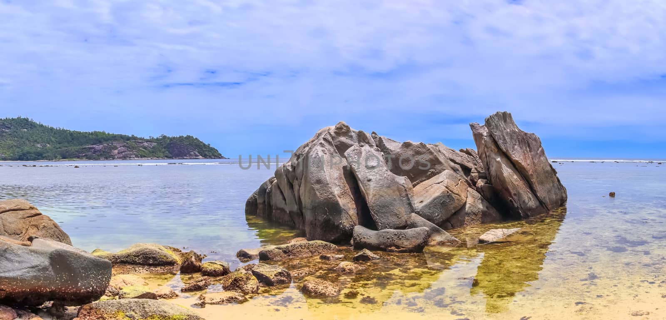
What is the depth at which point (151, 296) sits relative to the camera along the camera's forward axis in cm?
691

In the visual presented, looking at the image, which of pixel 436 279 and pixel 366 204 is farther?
pixel 366 204

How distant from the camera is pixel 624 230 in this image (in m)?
13.8

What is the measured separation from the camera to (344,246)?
38.2 ft

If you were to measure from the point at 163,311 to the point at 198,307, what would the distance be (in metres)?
1.14

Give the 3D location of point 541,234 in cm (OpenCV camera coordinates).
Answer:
(613, 218, 1305)

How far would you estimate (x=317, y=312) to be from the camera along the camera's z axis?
651cm

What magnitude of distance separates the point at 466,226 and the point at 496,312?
8.68 m

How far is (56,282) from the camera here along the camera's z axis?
5312 millimetres

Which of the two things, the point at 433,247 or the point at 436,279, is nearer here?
the point at 436,279

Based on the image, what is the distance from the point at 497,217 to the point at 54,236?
45.0 ft

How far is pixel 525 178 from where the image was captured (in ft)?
55.7

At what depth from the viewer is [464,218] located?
1497 cm

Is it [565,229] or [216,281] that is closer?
[216,281]

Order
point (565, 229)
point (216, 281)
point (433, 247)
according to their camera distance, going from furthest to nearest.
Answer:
point (565, 229) → point (433, 247) → point (216, 281)

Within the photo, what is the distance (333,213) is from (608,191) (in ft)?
79.4

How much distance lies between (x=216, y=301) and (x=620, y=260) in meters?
8.58

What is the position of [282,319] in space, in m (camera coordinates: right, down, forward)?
(-0.70, 2.23, 6.21)

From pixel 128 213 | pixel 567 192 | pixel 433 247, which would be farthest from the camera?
pixel 567 192

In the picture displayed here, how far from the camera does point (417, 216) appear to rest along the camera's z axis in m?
12.3

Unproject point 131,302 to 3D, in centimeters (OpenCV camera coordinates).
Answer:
(-259, 183, 571)

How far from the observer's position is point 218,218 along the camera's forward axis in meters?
17.8

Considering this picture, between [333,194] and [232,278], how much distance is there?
4.91m
